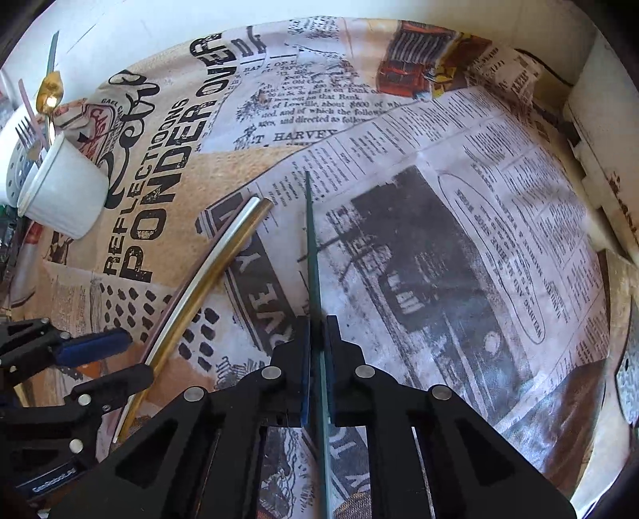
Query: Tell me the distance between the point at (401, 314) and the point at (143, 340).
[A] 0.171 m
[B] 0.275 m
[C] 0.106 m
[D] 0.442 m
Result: [A] 0.171 m
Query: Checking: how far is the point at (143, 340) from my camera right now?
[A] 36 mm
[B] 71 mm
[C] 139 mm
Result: [C] 139 mm
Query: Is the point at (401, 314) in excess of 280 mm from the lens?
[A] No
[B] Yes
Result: [A] No
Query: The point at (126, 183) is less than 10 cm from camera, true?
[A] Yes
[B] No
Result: [B] No
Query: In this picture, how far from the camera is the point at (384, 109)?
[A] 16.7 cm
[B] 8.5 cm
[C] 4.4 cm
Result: [A] 16.7 cm
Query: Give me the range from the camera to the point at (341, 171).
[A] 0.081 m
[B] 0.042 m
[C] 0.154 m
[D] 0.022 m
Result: [C] 0.154 m
